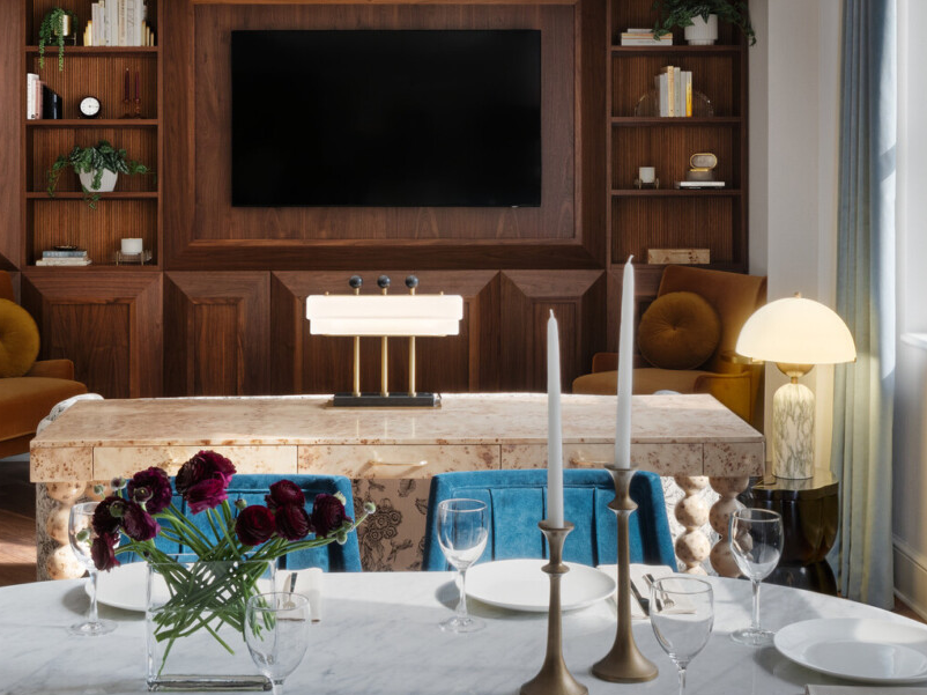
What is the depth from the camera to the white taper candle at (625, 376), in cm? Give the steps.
Edge pixels: (628, 257), (623, 470)
Physical size parallel to the image plane ≈ 26.7 cm
Apparent size = sqrt((628 - 623)^2 + (470 - 257)^2) = 213 px
Focal length ≈ 1330 px
Depth = focal length * physical size / apparent size = 1330 * 26.7 / 213 = 166.7 cm
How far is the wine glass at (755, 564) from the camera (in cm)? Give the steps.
Edge pixels: (755, 508), (755, 645)
Physical size parallel to the image plane ≈ 18.8 cm
Apparent size = 645 - 508 = 137 px
Depth = focal length * physical size / apparent size = 1330 * 18.8 / 137 = 182.5 cm
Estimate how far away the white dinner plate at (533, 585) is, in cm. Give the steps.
Edge pixels: (464, 585), (615, 585)
Physical size parallel to the image plane ≈ 23.7 cm
Apparent size = 615 - 464 = 151 px
Depth = focal length * physical size / apparent size = 1330 * 23.7 / 151 = 208.7 cm
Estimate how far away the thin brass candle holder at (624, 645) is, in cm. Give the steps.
Edge pixels: (631, 468), (611, 681)
Physical size parallel to the image plane ≈ 28.4 cm
Apparent size = sqrt((631 - 611)^2 + (681 - 468)^2) = 214 px
Depth = focal length * physical size / apparent size = 1330 * 28.4 / 214 = 176.5 cm
